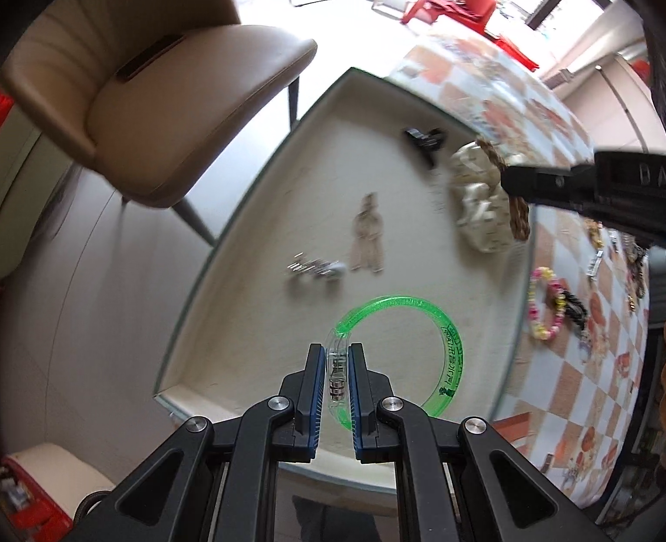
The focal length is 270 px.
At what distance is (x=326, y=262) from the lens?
0.590 ft

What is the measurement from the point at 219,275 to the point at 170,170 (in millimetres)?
270

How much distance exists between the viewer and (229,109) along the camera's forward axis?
342 millimetres

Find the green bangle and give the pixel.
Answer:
(403, 329)

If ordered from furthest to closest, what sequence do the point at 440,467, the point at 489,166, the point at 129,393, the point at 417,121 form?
1. the point at 129,393
2. the point at 417,121
3. the point at 489,166
4. the point at 440,467

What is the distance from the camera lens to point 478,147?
0.602ft

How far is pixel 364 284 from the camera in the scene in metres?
0.181

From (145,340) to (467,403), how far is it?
829mm

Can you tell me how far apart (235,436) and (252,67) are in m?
0.528

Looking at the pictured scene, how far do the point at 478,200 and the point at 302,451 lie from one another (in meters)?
0.209

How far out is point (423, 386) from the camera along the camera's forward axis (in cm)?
17.4

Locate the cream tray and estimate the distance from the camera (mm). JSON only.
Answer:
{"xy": [255, 211], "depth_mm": 165}

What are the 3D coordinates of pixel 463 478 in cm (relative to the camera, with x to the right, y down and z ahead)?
(3.6, 5.7, 5.1)

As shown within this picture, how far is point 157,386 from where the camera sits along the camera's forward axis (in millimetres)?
118

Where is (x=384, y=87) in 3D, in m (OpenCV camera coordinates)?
(0.045, -0.165, 0.197)

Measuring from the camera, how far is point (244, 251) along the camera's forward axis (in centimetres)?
17.0

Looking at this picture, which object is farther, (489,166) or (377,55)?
(377,55)

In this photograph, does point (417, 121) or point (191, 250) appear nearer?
point (417, 121)

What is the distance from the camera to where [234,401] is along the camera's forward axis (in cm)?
15.3
